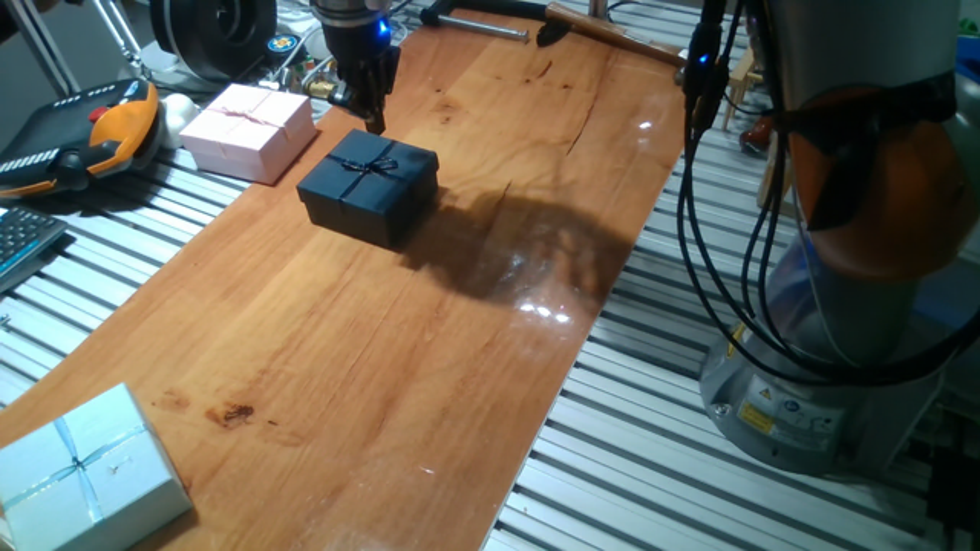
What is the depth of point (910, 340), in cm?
65.8
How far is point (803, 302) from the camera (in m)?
0.672
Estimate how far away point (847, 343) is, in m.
0.652
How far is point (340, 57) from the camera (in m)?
0.799
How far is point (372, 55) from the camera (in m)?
0.798
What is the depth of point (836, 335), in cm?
65.5
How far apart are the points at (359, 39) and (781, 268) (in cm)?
50.9
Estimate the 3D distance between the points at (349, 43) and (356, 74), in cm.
4.3
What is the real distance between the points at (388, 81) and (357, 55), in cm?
9.9
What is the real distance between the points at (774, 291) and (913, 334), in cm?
12.7
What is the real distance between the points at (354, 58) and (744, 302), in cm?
50.5
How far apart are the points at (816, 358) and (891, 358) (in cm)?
6.7
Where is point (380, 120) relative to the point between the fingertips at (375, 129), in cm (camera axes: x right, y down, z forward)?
0.8, -1.0, -1.0
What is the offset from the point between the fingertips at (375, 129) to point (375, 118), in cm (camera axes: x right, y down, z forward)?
0.5, -0.7, -3.2
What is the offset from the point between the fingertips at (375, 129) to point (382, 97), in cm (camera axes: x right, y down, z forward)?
1.4, -3.2, -3.9
